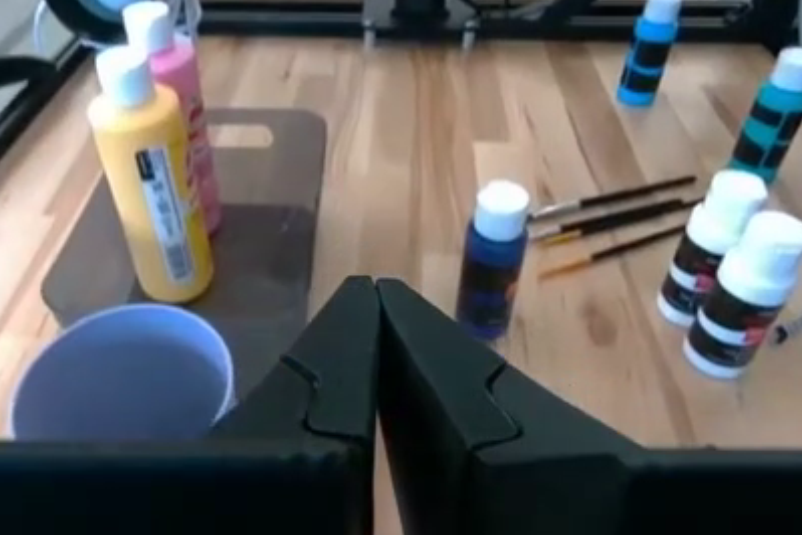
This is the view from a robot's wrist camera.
[request] Once the image is turned upside down by a half-turn rotation, is the yellow-orange bottle located at [135, 113] on the right or left of the thin dark-handled paintbrush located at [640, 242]?
[reply] Right
[request] In the camera view, does sliding the thin dark-handled paintbrush away from the yellow-orange bottle located at [135, 113] mean moving it left or right?
[reply] Right
